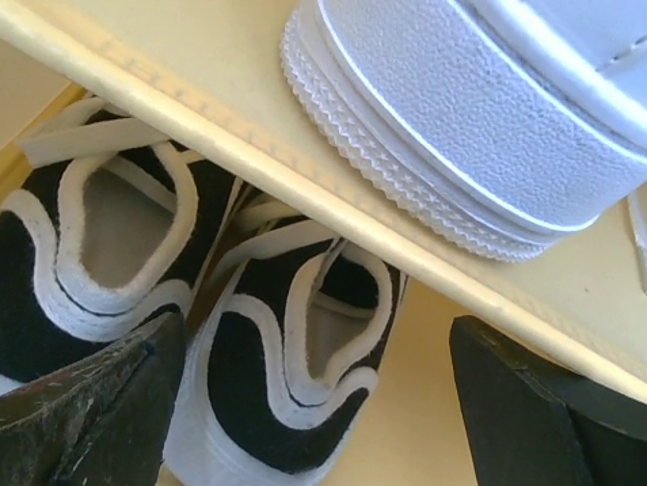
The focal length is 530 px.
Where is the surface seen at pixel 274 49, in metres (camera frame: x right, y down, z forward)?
(-0.009, -0.037, 0.103)

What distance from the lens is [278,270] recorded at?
198 millimetres

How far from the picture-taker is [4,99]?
21.9cm

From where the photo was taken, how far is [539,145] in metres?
0.077

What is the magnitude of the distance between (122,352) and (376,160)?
67 millimetres

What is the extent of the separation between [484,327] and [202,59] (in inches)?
3.55

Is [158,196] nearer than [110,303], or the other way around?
[110,303]

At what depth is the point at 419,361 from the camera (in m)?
0.299

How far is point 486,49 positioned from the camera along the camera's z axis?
0.071m

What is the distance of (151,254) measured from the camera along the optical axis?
0.548 ft

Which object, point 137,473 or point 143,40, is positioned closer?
point 143,40

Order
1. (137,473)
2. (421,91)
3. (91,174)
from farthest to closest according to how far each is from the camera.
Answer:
(91,174)
(137,473)
(421,91)

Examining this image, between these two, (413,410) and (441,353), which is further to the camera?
(441,353)

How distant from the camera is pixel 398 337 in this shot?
0.983 feet

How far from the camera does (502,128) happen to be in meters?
0.077

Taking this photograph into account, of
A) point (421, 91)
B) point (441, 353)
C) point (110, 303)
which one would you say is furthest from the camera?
point (441, 353)

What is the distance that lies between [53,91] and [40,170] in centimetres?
7.9

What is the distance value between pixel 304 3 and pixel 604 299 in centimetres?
9.2

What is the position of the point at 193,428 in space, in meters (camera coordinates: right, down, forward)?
(-0.045, 0.064, 0.181)

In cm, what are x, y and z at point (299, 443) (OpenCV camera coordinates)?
(-0.8, 6.6, 17.2)

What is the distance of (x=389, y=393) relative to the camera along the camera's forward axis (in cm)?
27.6

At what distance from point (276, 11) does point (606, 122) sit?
70 millimetres

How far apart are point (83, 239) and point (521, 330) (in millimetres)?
120
